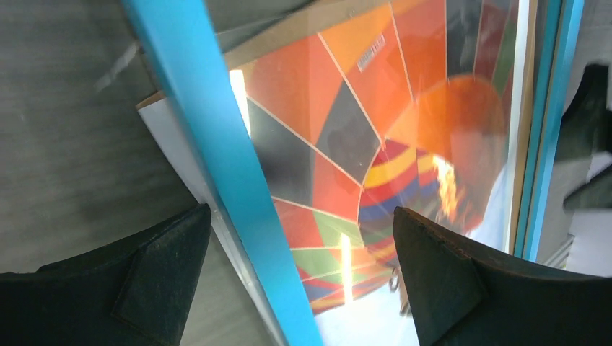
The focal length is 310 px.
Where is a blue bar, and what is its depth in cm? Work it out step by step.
Position in the image: (543, 145)
Edge pixels: (532, 126), (558, 131)
Apparent span = sqrt((558 - 532)^2 + (131 - 126)^2) = 26 px
True span: about 2.8 cm
Depth = focal length * true span / apparent span = 310 * 2.8 / 26 = 33.4 cm
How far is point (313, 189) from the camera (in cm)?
18.3
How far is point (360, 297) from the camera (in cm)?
24.2
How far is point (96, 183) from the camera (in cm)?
12.2
